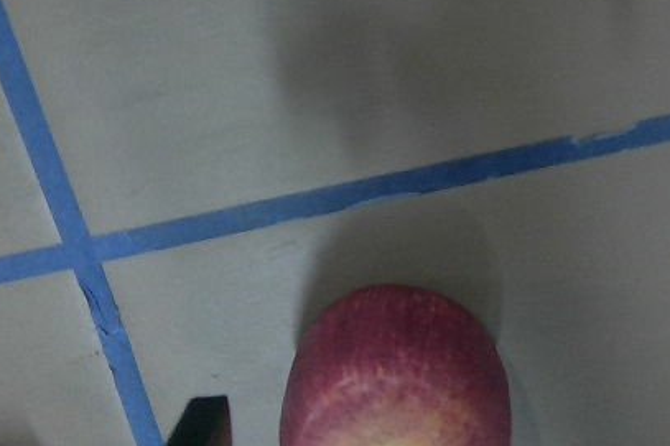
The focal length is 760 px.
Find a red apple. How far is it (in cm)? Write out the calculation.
Pixel: (397, 417)
Opposite edges: (283, 406), (509, 406)
Apparent size = 509 − 283 = 226 px
Real size ≈ 7.0 cm
Distance from the camera = focal length × real size / apparent size = 760 × 7.0 / 226 = 23.5 cm
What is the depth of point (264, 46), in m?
0.249
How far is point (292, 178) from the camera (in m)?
0.262
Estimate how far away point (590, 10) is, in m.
0.250
